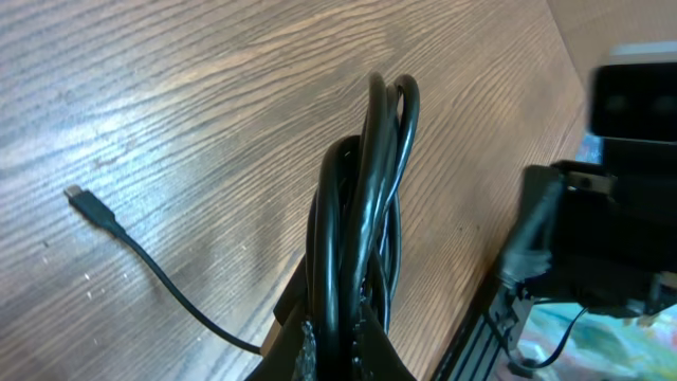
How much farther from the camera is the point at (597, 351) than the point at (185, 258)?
97.6 centimetres

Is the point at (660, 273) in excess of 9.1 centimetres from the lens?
yes

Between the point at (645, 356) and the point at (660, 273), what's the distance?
131.8 centimetres

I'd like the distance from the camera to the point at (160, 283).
22.5 centimetres

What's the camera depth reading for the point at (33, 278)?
19.0 centimetres

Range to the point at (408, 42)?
42.1 centimetres

